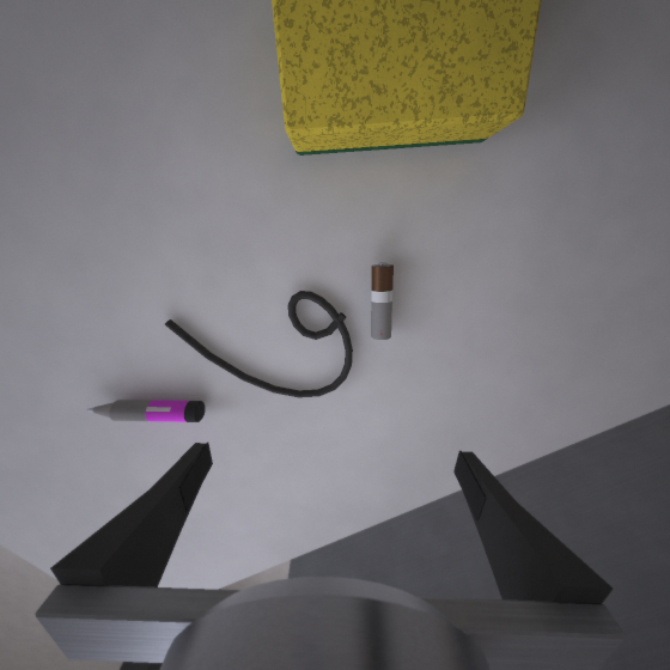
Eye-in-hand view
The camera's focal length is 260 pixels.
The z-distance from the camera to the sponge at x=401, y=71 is 12 cm.
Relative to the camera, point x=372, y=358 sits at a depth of 20 cm.
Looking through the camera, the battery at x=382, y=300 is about 17 cm away.
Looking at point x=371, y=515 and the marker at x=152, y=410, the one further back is point x=371, y=515.
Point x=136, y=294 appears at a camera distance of 19 cm.
